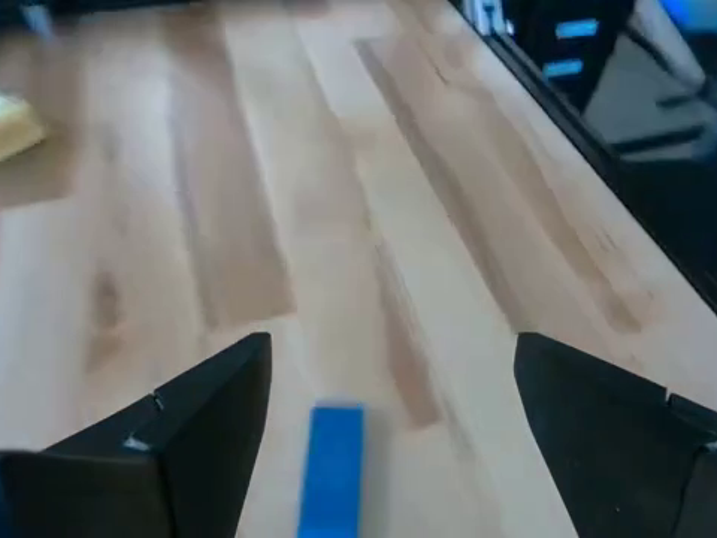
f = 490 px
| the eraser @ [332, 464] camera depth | 17 cm |
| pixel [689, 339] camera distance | 21 cm |
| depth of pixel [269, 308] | 22 cm |
